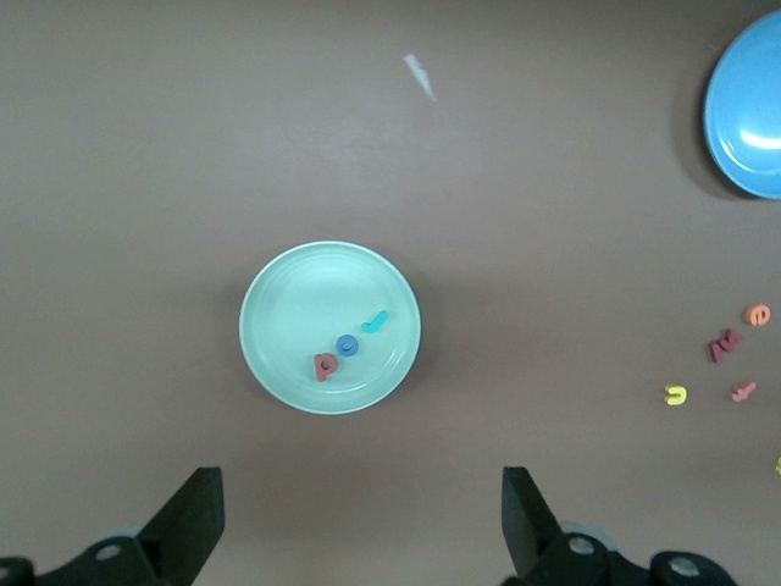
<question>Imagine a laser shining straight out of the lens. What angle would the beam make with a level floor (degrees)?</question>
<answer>79</answer>
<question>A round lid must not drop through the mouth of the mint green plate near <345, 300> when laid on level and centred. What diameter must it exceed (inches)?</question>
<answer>7</answer>
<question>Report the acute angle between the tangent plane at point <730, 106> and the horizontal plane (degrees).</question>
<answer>9</answer>
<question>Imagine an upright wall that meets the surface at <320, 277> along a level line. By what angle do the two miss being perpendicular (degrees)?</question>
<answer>4</answer>
